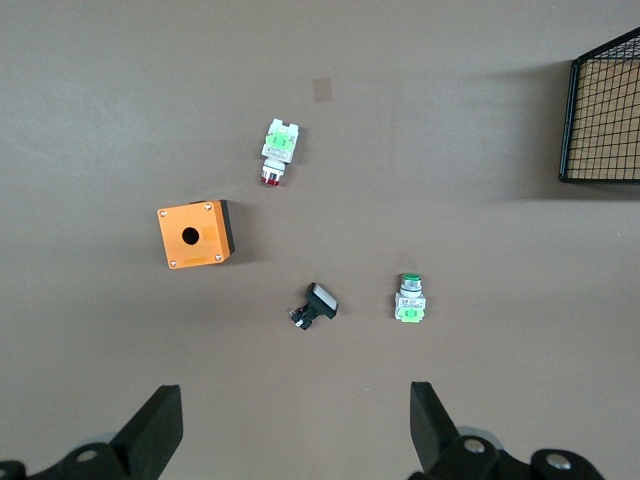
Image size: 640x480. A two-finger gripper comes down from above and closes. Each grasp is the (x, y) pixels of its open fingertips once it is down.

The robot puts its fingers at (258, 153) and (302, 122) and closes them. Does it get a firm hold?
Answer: Yes

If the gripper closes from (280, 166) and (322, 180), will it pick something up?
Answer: No

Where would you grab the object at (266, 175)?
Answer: [[258, 147], [300, 160]]

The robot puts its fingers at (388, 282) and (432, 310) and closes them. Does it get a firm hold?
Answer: Yes

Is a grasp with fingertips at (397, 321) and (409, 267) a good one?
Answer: Yes

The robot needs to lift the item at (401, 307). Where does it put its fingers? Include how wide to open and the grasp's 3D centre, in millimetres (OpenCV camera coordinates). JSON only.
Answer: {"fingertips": [[389, 293], [429, 297]], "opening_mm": 58, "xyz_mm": [122, 73, 550]}

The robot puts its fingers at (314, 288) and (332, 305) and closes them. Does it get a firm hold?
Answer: No

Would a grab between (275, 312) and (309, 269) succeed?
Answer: No

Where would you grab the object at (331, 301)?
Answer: [[294, 292], [340, 318]]

